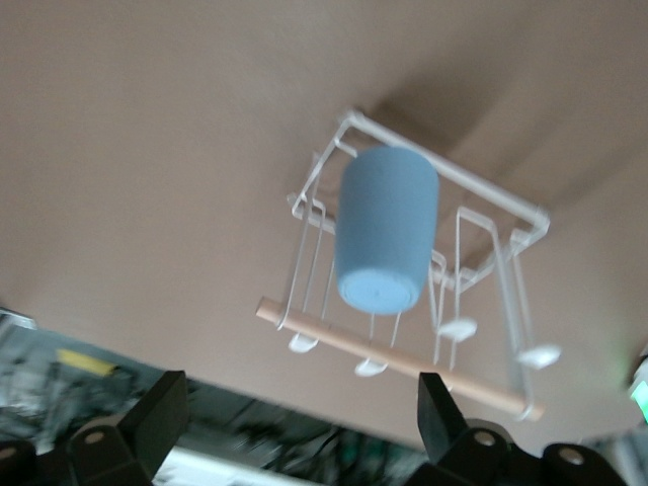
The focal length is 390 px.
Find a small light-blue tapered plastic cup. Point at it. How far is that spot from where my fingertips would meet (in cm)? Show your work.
Where the fingertips would meet: pixel (302, 395), depth ≈ 16.4 cm
Small light-blue tapered plastic cup: pixel (386, 225), depth ≈ 24.1 cm
Ahead = object depth − fingertip depth = 24.1 − 16.4 = 7.7 cm
Right of the fingertips ≈ 4.6 cm
Down from the fingertips ≈ -7.6 cm
Straight-line distance = √(ahead² + right² + down²) = √(7.7² + 4.6² + (-7.6)²) = 11.8 cm
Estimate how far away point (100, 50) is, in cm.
32.7
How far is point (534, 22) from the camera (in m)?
0.27
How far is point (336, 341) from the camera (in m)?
0.28
